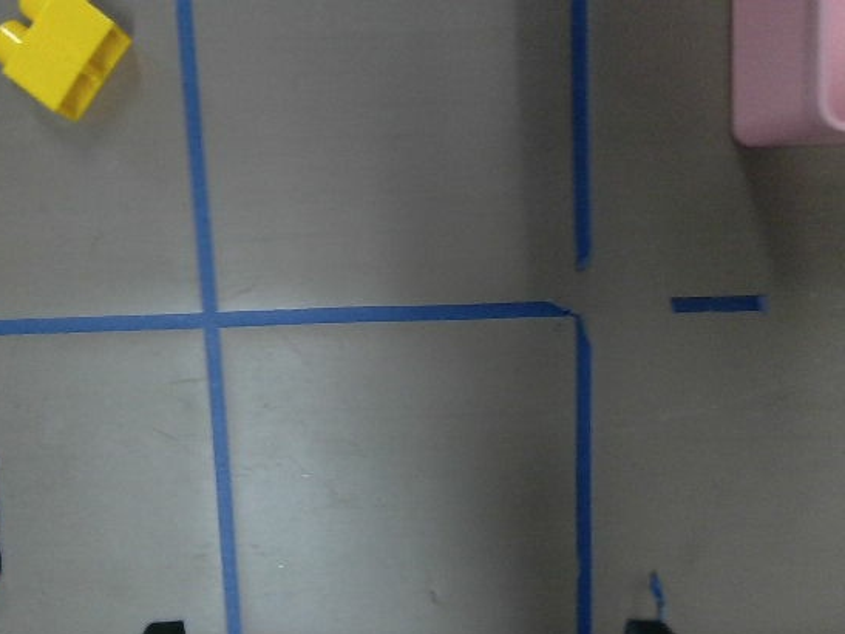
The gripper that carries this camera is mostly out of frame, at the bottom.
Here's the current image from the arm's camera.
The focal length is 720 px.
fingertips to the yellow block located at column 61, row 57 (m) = 0.392
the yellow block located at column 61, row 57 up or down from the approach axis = up
